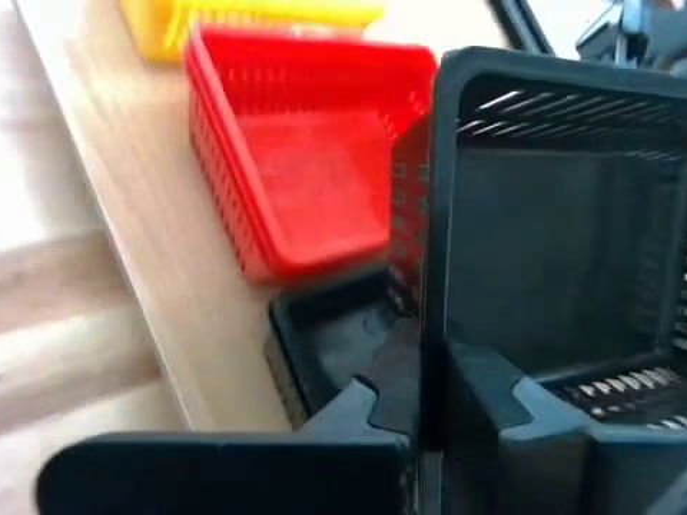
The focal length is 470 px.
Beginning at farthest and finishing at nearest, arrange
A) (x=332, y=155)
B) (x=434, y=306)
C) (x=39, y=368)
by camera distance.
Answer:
1. (x=332, y=155)
2. (x=39, y=368)
3. (x=434, y=306)

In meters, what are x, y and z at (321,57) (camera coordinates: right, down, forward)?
(-0.012, -0.115, 0.271)

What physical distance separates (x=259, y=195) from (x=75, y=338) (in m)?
0.128

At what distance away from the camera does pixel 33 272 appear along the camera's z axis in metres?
0.253

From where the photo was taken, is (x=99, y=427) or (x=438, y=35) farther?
(x=438, y=35)

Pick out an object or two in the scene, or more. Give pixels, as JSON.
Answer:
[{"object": "shelf", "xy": [334, 344]}]

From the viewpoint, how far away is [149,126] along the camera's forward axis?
0.875 ft

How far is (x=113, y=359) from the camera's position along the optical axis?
0.256 metres

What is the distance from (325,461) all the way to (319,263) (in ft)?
0.602

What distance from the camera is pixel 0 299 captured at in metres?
0.243

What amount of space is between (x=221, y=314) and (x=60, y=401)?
8.6cm

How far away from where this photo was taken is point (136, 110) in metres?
0.267

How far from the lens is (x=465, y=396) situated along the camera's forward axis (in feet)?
0.225

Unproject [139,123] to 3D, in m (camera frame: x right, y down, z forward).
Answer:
(-0.111, -0.073, 0.265)

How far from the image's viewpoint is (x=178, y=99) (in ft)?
0.931

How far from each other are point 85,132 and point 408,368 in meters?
0.239

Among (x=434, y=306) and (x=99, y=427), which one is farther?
(x=99, y=427)

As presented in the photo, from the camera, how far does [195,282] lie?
9.84 inches
